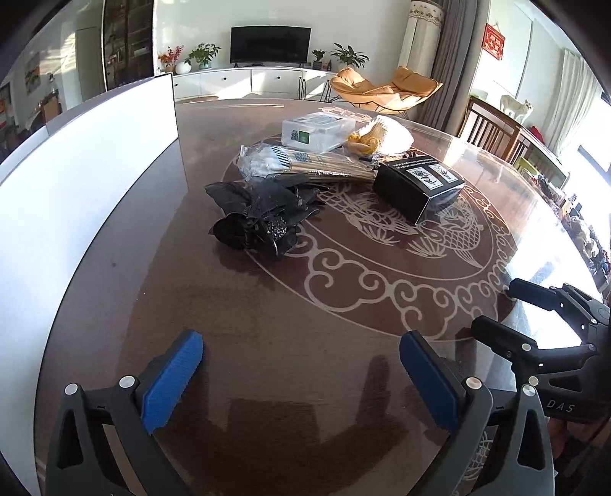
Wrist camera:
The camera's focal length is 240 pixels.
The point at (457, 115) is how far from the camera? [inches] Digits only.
62.0
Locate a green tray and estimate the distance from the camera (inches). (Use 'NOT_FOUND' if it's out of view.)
NOT_FOUND
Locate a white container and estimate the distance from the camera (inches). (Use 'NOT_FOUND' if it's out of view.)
(313, 132), 8.8 inches
